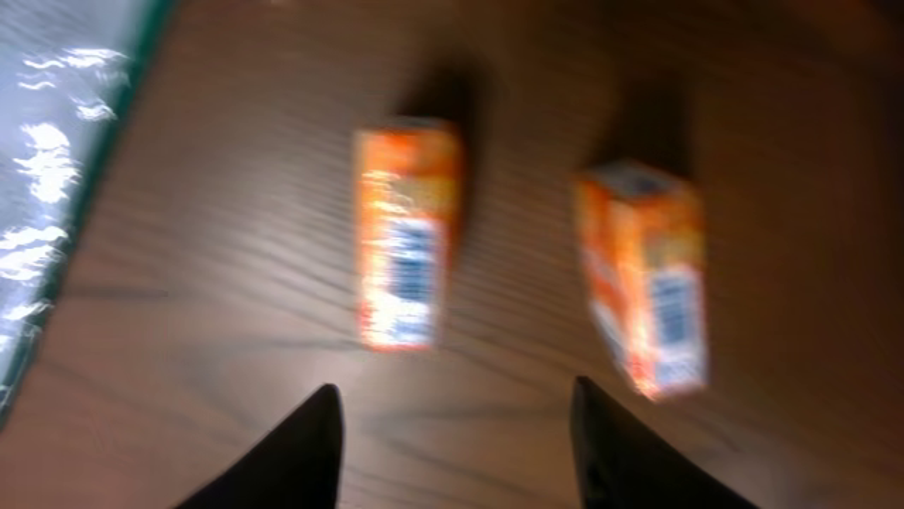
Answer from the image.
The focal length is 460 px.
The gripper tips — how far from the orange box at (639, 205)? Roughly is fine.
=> 4 inches
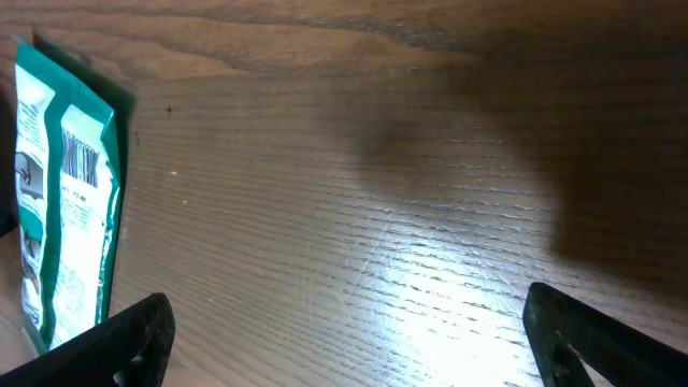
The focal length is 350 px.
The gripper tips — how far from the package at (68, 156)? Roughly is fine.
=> 9 inches
